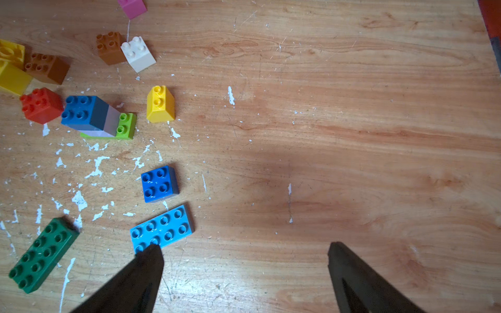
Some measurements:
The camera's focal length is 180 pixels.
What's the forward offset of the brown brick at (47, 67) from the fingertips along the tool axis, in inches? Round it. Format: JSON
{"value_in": 8}
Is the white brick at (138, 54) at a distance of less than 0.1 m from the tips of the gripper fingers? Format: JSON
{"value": false}
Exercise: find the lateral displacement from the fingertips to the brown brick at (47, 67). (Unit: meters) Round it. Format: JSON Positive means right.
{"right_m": -0.27}
